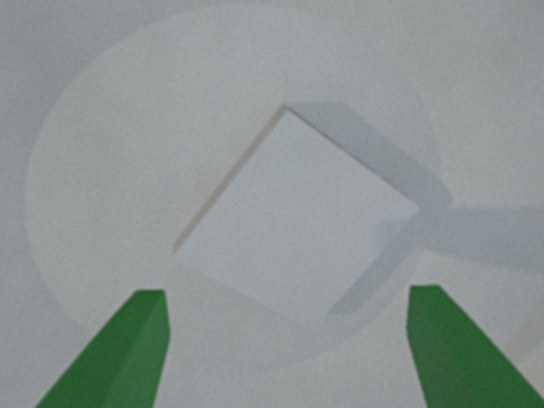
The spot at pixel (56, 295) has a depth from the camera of 0.168 m.
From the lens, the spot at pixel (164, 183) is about 0.156 m away.
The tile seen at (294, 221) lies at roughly 0.161 m from the camera.
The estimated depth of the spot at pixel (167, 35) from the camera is 0.134 m.
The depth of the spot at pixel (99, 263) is 0.165 m.
